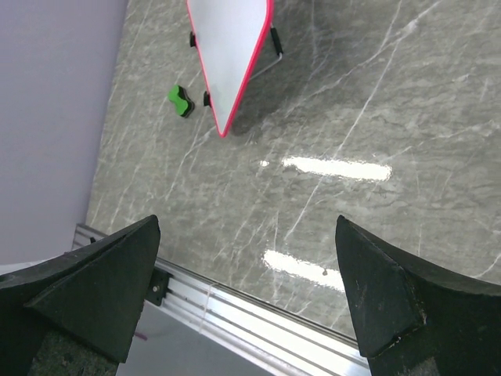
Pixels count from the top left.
Tell me the sideways distance I'd have to cover to line up with the white board located at column 230, row 27. Reply in plain English.
Answer: The lateral move that lines the hand up with the white board located at column 230, row 27 is 34 millimeters left.
Going 590 millimeters along the direction the fingers point: short of the white board located at column 230, row 27 still?
Answer: no
